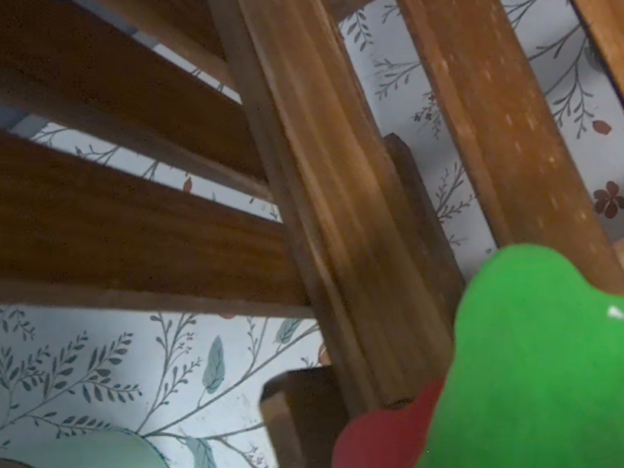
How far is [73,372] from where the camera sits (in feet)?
1.275

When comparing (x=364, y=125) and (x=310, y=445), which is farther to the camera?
(x=364, y=125)

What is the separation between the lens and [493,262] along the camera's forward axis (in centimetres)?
7.7

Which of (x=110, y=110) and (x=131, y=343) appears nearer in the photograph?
(x=110, y=110)

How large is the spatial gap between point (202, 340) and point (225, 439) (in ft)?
0.187

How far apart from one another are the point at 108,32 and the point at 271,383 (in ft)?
0.249

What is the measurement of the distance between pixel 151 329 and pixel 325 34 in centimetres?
26.2

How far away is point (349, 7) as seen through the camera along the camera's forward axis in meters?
0.156

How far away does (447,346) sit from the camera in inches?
4.48

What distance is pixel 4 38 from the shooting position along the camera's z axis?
0.103m

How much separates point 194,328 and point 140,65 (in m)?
0.237

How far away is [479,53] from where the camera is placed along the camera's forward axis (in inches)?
4.76

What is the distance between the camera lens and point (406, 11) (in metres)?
0.133

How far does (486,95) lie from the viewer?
0.389 ft

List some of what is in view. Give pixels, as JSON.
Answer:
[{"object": "red eraser", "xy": [377, 467]}]

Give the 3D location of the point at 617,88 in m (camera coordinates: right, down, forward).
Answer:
(0.069, -0.032, 0.105)

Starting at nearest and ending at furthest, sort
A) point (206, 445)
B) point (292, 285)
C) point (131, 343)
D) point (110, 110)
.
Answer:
point (110, 110) < point (292, 285) < point (206, 445) < point (131, 343)

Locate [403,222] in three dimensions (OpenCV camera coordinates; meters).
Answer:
(0.023, -0.003, 0.125)
